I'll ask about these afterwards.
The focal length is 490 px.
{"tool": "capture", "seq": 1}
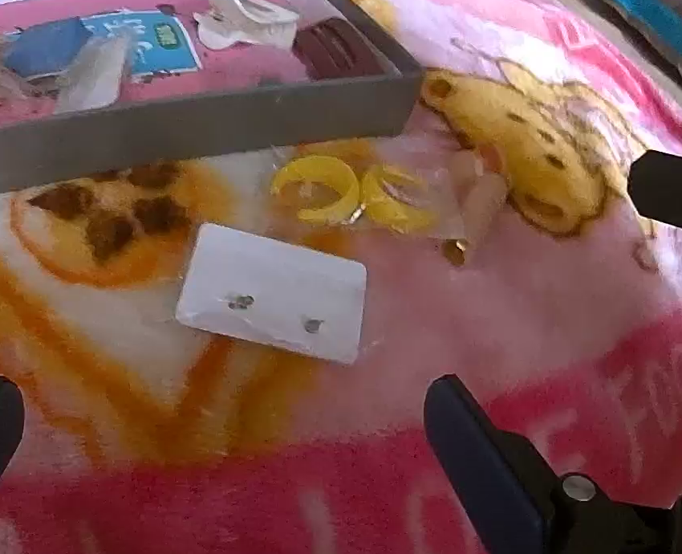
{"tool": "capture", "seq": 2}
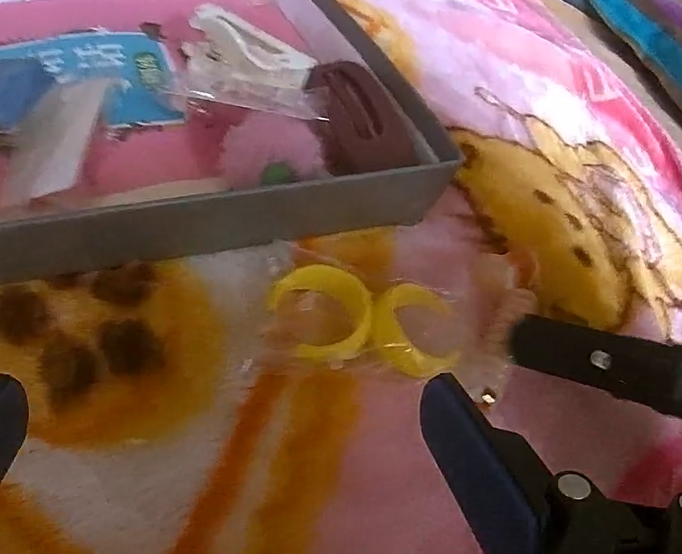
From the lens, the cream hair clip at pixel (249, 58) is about 21 cm away.
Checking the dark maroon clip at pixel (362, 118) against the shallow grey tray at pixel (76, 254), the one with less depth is the shallow grey tray.
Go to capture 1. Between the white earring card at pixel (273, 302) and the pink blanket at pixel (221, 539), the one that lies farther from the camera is the white earring card.
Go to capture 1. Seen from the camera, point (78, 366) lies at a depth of 14 cm.
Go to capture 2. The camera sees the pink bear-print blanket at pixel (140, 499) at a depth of 12 cm.
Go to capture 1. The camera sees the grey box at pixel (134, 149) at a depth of 19 cm.
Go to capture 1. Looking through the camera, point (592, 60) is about 42 cm away.
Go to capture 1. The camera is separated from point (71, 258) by 17 cm.
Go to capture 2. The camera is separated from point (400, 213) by 22 cm.
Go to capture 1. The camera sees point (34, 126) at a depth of 16 cm.
